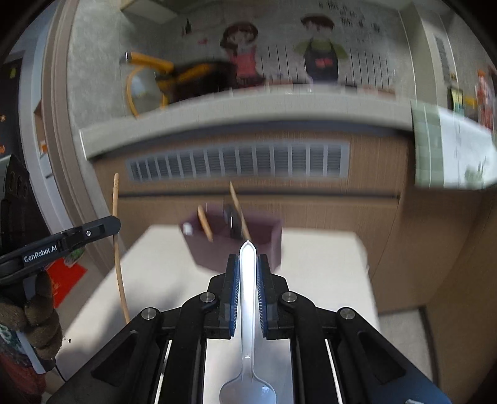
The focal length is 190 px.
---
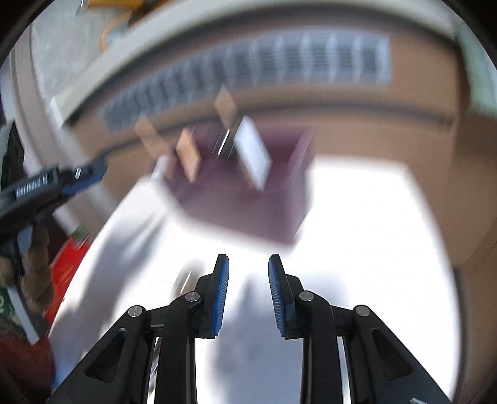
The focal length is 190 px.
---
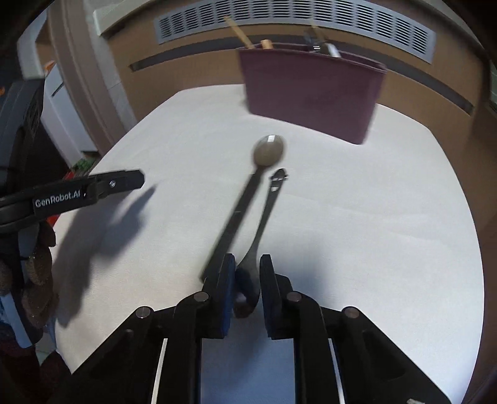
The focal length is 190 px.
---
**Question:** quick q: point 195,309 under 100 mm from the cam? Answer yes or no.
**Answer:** Yes

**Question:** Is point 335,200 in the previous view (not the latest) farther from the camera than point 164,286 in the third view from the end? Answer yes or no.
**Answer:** No

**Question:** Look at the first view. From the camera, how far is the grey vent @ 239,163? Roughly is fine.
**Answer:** 411 mm

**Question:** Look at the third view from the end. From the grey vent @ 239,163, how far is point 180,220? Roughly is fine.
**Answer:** 253 mm

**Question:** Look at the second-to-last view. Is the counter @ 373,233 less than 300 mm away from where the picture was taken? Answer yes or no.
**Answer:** Yes

